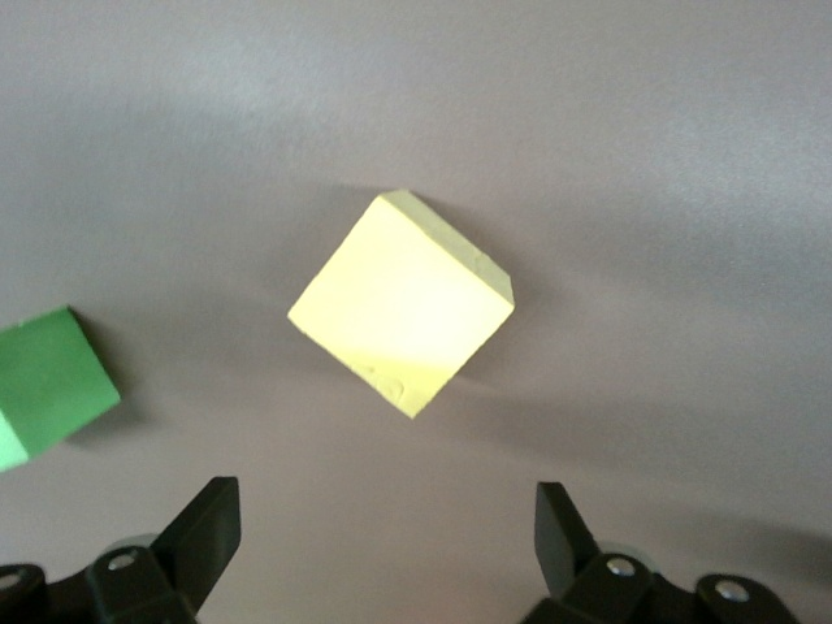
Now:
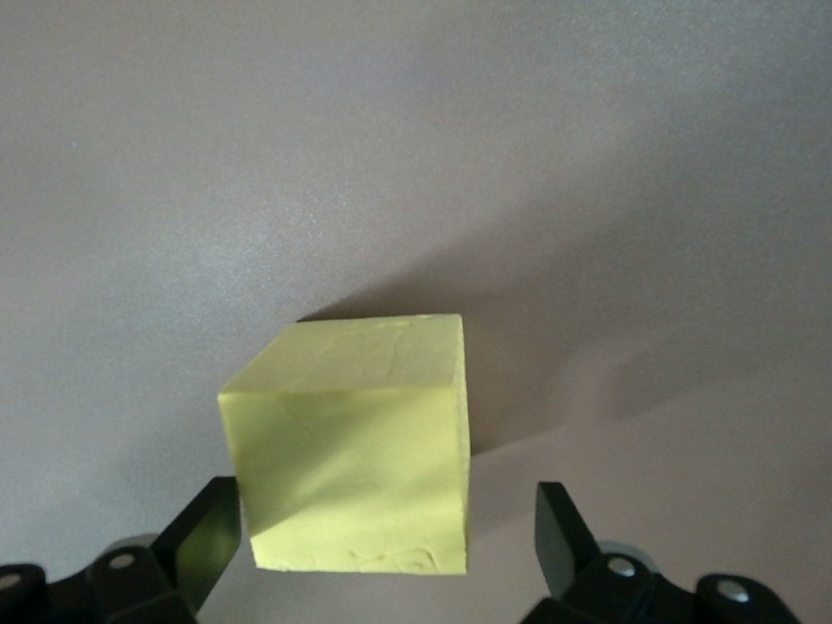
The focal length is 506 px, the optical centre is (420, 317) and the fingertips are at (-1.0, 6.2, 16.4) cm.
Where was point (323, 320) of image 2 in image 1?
[421, 201]
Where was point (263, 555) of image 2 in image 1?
[296, 313]
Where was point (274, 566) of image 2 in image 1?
[299, 324]
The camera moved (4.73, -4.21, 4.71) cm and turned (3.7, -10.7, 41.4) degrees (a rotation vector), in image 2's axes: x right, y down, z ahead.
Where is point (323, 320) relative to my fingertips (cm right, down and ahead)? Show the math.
Same point in image 1: (421, 201)
Lens distortion: small
With the camera's turn undone = (421, 201) rotated by (-3.7, 10.7, -41.4) degrees = (442, 227)
Shift in x = 442 - 323 = 119 px
Pixels from centre = 442 - 420 = 22 px
Depth = (focal length * move right - pixels from centre * move ahead) / shift = (506 * 4.73 - 22 * 4.71) / 119 = (2393.38 - 103.62) / 119 = 2289.76 / 119 = 19.2 cm
Right of the camera = (x - centre x) * depth / focal length = (323 - 420) * 19.2 / 506 = -3.7 cm
Down from the camera = (y - centre y) * depth / focal length = (320 - 317) * 19.2 / 506 = 0.1 cm
Offset = (right, down, depth) - fingertips = (-3.7, 0.1, 19.2) - (-1.0, 6.2, 16.4) = (-2.7, -6.1, 2.8) cm
Is that point where the fingertips would close? no
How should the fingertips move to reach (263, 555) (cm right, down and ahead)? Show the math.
Same point in image 1: (296, 313)
Lens distortion: small
With the camera's turn undone = (296, 313) rotated by (-3.7, 10.7, -41.4) degrees = (423, 392)
Shift in y = 392 - 555 = -163 px
Pixels from centre = 392 - 317 = 75 px
Depth = (focal length * move down - pixels from centre * move ahead) / shift = (506 * (-4.21) - 75 * 4.71) / (-163) = (-2130.26 - 353.25) / (-163) = -2483.51 / (-163) = 15.2 cm
Right of the camera = (x - centre x) * depth / focal length = (263 - 420) * 15.2 / 506 = -4.7 cm
Down from the camera = (y - centre y) * depth / focal length = (555 - 317) * 15.2 / 506 = 7.1 cm
Offset = (right, down, depth) - fingertips = (-4.7, 7.1, 15.2) - (-1.0, 6.2, 16.4) = (-3.7, 0.9, -1.2) cm
Is that point where the fingertips would close? maybe
